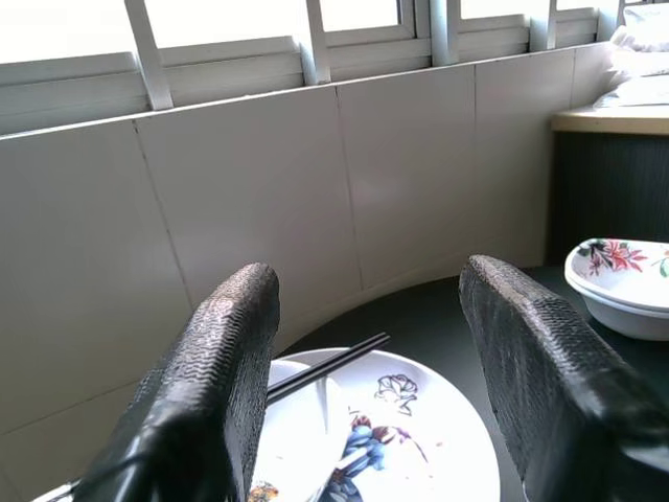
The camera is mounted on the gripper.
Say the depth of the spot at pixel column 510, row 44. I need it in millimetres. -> 667 mm or so.
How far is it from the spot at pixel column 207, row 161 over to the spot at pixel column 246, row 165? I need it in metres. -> Estimated: 0.037 m.
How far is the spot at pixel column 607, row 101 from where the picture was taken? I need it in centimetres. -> The depth is 57.6 cm.
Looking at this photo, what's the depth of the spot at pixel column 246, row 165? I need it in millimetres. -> It's about 405 mm away.
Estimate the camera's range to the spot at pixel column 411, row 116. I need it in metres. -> 0.479 m from the camera.
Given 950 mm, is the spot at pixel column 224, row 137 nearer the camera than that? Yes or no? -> yes
